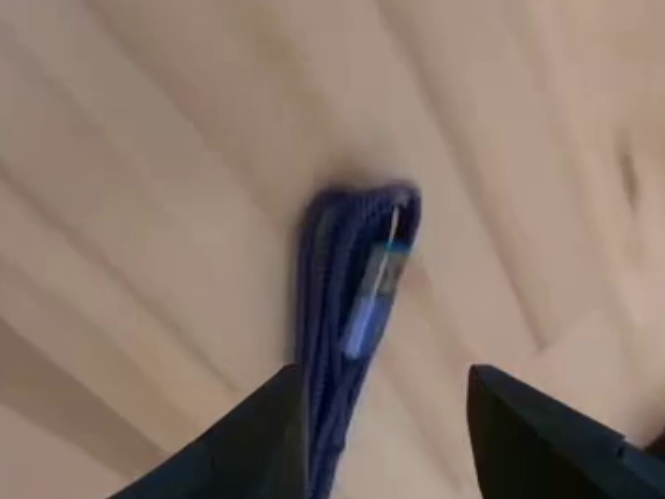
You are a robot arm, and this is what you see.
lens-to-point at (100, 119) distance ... 6 inches
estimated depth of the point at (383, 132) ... 7 inches
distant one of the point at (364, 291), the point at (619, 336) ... the point at (619, 336)
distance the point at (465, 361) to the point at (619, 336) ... 3 inches
